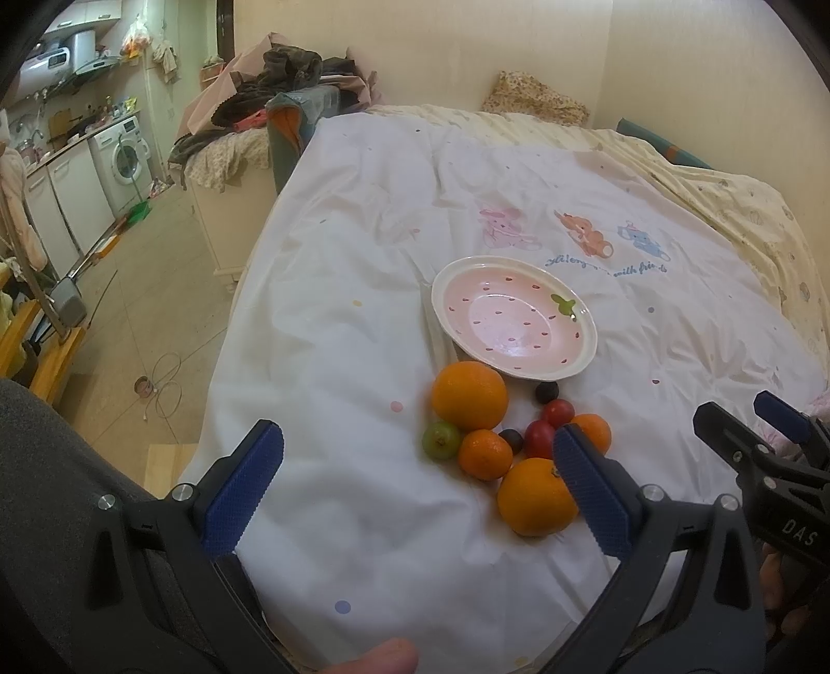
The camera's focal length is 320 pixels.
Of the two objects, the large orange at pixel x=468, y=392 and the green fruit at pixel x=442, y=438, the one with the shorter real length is the green fruit.
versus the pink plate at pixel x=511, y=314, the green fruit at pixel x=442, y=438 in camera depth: closer
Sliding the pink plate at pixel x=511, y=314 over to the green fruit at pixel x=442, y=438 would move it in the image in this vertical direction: down.
